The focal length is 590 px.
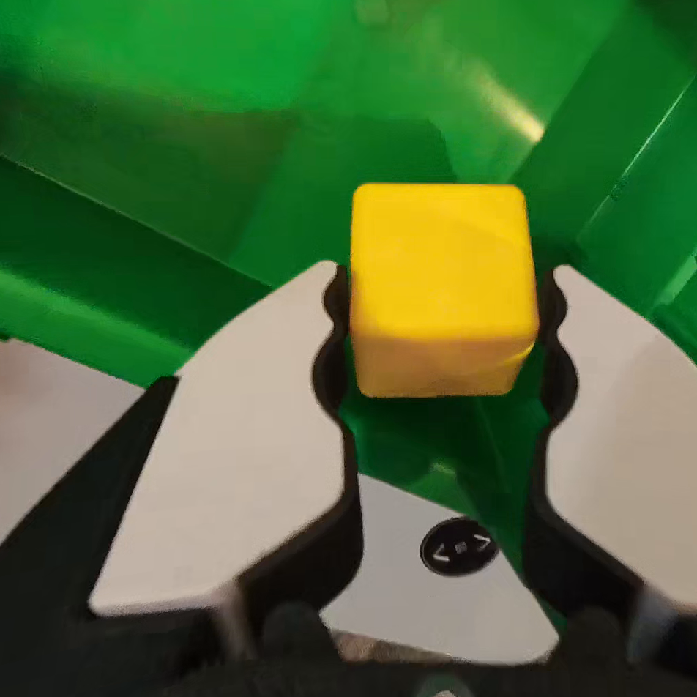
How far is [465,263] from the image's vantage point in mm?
128

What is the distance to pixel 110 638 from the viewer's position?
6.7 cm

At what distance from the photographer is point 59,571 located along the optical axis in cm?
7.4

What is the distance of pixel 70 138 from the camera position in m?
0.17

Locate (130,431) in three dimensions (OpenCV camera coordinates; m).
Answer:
(-0.029, 0.011, 0.091)

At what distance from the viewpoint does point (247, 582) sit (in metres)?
0.07

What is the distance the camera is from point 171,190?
17.9cm

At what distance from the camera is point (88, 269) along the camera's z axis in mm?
157

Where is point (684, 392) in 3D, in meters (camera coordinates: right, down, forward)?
(0.053, 0.006, 0.085)

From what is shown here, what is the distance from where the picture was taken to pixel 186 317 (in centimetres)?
16.1

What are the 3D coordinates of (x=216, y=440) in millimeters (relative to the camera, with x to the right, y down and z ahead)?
(-17, 12, 88)

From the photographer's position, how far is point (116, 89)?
0.546ft
